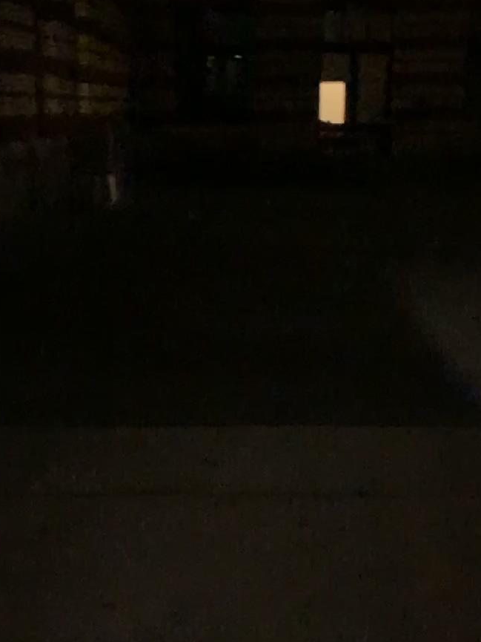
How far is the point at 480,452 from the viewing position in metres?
4.37

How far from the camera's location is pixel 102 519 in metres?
3.74

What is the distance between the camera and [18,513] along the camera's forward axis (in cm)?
379

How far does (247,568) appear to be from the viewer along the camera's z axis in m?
3.40

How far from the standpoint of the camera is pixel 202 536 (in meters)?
3.63
